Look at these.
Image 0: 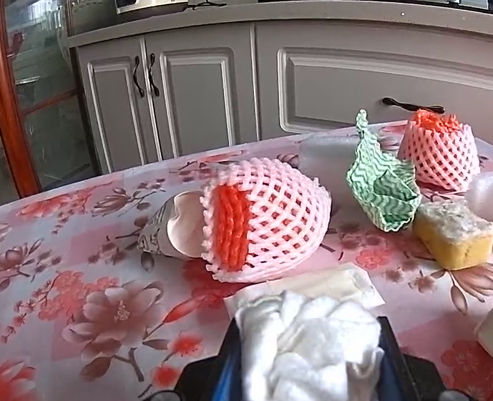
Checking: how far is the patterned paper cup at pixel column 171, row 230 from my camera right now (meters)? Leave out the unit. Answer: 0.279
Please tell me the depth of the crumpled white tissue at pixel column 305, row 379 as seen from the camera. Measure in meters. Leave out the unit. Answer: 0.087
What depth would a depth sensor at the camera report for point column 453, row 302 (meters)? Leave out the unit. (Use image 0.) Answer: 0.239
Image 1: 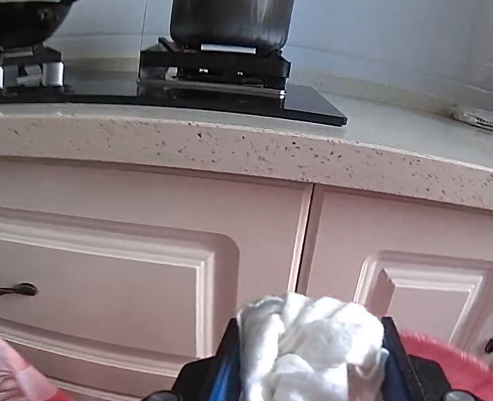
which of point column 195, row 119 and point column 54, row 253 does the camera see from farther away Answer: point column 54, row 253
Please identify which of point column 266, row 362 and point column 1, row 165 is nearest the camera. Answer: point column 266, row 362
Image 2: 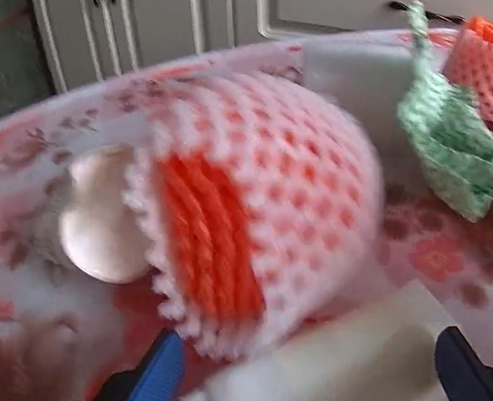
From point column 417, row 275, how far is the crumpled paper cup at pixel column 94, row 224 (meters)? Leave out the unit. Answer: 0.137
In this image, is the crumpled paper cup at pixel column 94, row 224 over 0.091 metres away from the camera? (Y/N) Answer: Y
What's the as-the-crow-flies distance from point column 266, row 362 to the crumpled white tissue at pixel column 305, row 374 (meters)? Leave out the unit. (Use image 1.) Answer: 0.011
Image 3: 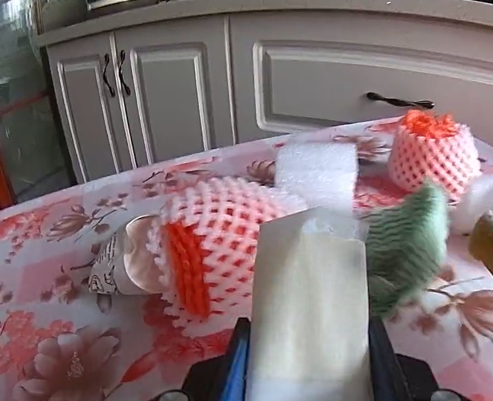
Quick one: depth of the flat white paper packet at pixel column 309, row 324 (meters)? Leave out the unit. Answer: 0.107
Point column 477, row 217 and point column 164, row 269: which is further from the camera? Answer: point column 477, row 217
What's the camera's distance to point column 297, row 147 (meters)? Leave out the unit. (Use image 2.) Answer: 0.110
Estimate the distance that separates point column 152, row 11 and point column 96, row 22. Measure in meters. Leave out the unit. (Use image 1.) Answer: 0.150
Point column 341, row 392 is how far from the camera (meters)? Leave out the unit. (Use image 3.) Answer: 0.095
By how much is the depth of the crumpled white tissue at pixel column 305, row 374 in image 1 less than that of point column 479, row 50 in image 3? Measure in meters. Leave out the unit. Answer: 0.459
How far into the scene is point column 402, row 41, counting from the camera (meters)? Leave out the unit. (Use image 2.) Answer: 0.385
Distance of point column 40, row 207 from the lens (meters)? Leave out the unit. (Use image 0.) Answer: 0.451
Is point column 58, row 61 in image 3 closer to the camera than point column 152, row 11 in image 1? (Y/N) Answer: N
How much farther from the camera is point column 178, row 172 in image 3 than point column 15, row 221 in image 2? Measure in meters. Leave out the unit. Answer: 0.232
